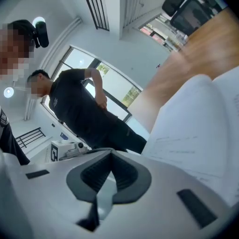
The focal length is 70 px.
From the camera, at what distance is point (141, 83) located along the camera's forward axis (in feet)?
8.143

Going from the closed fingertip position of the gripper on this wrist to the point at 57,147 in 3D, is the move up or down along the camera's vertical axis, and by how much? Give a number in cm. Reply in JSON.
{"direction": "down", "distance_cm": 2.3}

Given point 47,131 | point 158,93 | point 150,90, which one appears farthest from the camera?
point 47,131

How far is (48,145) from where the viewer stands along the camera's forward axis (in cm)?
248.3

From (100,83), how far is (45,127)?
4.617 meters

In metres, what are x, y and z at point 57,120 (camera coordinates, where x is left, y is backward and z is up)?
(3.273, -2.927, -0.063)

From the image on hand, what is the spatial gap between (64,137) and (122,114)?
10.274 feet

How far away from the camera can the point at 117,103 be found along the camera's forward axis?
115.72 inches

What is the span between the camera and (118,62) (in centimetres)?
224.7

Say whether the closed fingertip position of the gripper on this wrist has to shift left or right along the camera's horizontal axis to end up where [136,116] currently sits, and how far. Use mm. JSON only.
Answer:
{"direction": "right", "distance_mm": 121}

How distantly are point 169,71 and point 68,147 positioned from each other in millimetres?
618

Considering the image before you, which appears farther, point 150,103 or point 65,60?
point 65,60

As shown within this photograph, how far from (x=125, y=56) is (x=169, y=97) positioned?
10.016 ft

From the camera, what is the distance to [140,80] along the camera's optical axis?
2.450 metres

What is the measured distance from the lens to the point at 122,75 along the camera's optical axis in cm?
257.4

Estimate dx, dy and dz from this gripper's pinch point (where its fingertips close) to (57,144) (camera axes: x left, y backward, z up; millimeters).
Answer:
(141, -33, -19)

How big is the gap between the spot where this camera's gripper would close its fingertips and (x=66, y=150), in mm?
131

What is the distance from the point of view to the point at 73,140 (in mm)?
2936

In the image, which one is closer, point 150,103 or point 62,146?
point 62,146

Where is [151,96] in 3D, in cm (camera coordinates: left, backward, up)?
(-19.3, -39.8, 13.5)

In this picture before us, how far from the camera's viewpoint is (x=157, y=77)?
0.529 meters

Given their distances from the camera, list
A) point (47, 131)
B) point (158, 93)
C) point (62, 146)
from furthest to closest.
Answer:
1. point (47, 131)
2. point (158, 93)
3. point (62, 146)

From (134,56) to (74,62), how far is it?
2.724m

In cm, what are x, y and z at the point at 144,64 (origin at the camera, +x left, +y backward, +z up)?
(-102.4, -227.3, 209.8)

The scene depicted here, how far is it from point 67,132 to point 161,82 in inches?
153.31

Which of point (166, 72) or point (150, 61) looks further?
point (150, 61)

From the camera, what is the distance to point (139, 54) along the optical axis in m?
2.152
